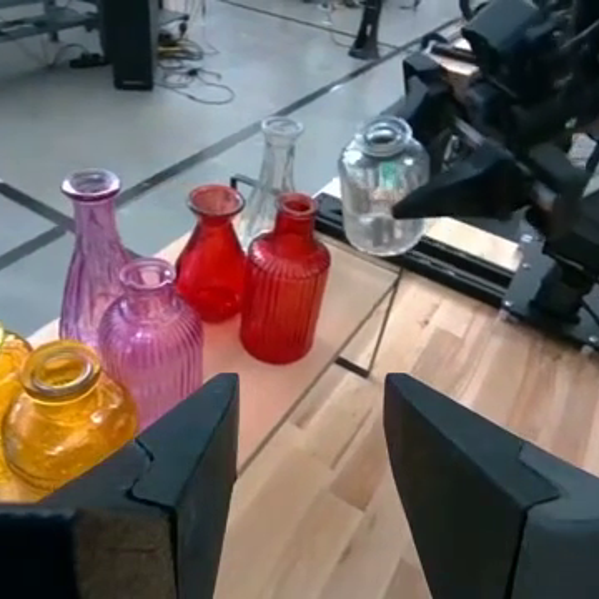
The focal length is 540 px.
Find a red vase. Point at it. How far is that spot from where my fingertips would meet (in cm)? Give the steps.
Where the fingertips would meet: at (319, 398), depth ~ 11.0 cm
Red vase: at (287, 272), depth ~ 36.7 cm
Forward = object depth - fingertip depth = 36.7 - 11.0 = 25.7 cm
Right of the fingertips ~ 0.2 cm
Down from the fingertips ~ -4.1 cm
Distance = sqrt(forward**2 + right**2 + down**2) = sqrt(25.7**2 + 0.2**2 + (-4.1)**2) = 26.0 cm
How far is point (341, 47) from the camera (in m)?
4.56
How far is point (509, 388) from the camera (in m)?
0.62
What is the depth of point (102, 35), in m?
3.35
